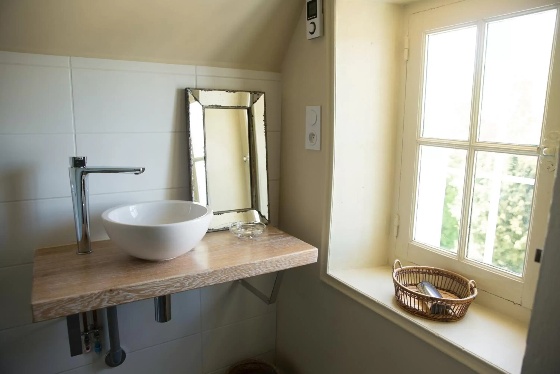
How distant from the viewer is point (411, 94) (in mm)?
1438

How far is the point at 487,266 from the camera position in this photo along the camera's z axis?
1243 mm

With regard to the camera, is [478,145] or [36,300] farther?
[478,145]

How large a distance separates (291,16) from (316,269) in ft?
3.27

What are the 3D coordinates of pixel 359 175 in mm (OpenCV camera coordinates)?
(305, -45, 1471)

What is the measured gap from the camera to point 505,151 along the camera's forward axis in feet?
3.83

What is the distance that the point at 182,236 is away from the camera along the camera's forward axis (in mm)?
1111

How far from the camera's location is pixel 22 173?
1260mm

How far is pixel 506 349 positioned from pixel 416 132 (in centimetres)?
76

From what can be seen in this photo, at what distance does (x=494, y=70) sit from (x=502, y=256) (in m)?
0.58

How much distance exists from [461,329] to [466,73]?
81cm

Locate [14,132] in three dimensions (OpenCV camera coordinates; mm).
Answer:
(-851, -175, 1232)

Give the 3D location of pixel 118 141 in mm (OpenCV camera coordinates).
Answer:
(-582, -162, 1386)

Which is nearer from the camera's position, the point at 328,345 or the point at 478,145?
the point at 478,145

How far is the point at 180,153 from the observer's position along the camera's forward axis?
59.2 inches

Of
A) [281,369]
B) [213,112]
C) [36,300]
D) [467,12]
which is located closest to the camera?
[36,300]

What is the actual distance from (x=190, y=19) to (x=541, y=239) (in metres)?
1.31

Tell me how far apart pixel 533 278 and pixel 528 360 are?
661mm

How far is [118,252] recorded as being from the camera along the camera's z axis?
4.14ft

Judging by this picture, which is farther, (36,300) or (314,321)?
(314,321)

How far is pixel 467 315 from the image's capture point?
1.20 m

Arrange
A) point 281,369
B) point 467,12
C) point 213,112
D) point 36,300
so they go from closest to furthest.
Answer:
point 36,300, point 467,12, point 213,112, point 281,369

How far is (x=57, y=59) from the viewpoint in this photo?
1263 millimetres
